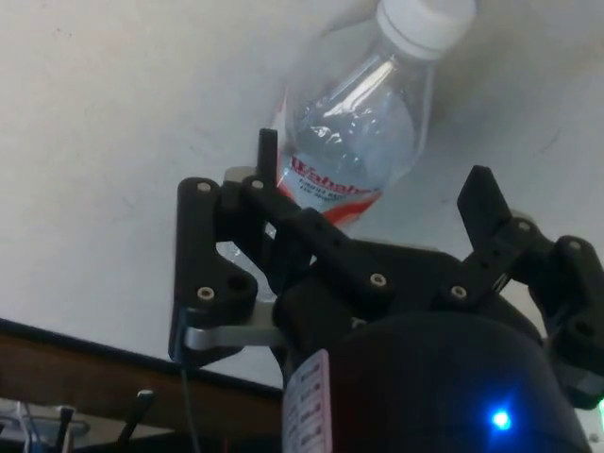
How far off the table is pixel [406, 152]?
Relative to the table, the height of pixel [406, 152] is 5.3 centimetres.
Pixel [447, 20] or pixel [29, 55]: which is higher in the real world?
Of pixel [447, 20] and pixel [29, 55], pixel [447, 20] is higher.
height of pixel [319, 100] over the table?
Pixel [319, 100] is 3.9 centimetres above the table.
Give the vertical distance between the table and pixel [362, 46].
Measured up from the table, pixel [362, 46] is at 1.7 centimetres.
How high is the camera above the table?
The lens's height over the table is 19.5 centimetres.
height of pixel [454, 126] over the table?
Pixel [454, 126] is 0.0 centimetres above the table.
